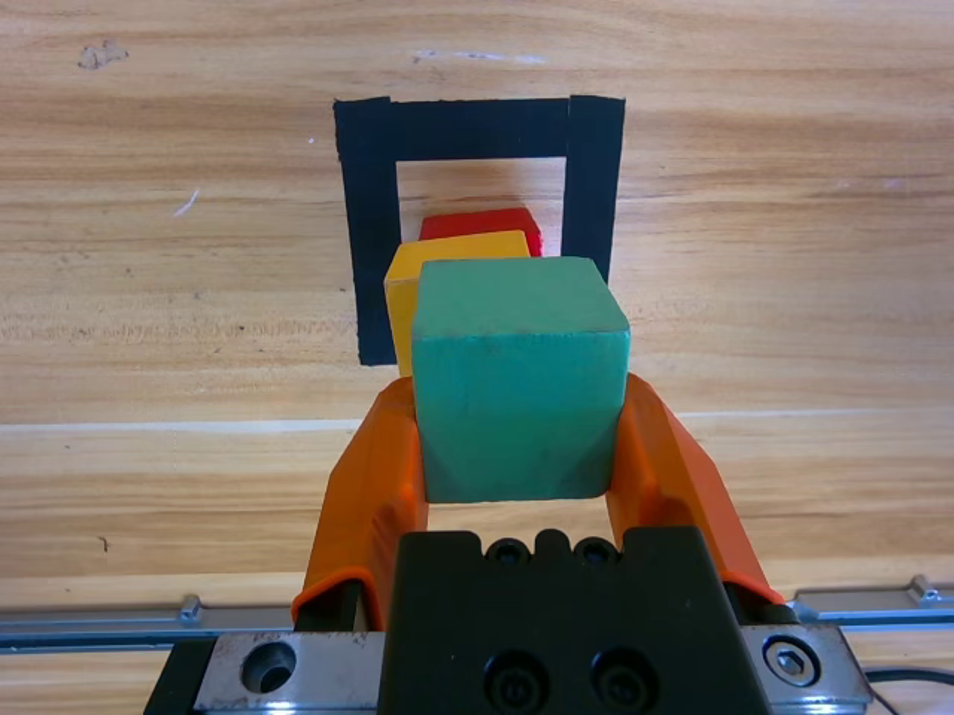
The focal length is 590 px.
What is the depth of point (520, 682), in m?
0.065
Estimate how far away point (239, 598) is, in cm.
30.8
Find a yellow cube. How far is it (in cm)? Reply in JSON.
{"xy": [501, 245], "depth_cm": 17.3}
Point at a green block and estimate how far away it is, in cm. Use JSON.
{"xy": [517, 338], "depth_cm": 10.2}
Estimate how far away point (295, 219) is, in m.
0.222
